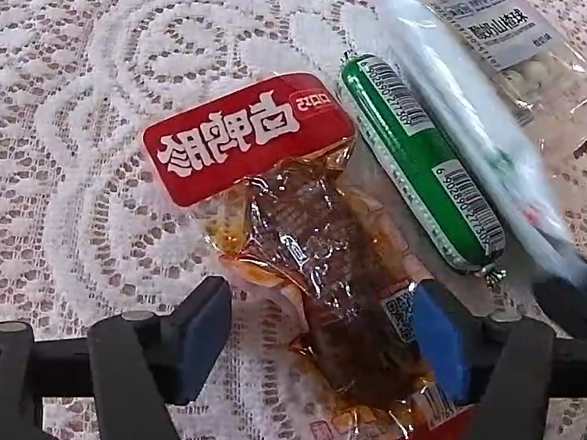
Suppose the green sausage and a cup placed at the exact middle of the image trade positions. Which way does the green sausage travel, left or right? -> left
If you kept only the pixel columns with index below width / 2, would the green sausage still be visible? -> no
